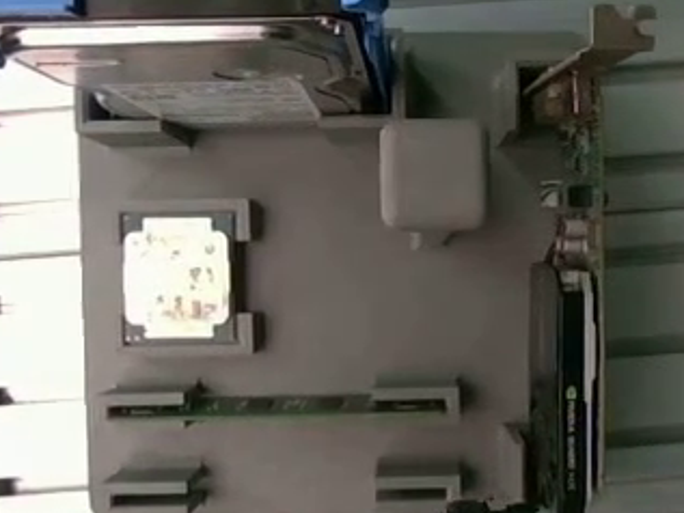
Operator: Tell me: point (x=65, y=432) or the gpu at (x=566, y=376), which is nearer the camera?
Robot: The gpu at (x=566, y=376).
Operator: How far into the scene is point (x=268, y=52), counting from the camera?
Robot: 0.237 m.
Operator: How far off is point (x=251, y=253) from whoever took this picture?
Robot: 0.372 m.
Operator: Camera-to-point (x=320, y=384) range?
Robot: 0.368 m.
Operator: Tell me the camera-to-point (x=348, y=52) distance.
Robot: 0.246 m.
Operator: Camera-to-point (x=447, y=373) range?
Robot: 0.363 m.
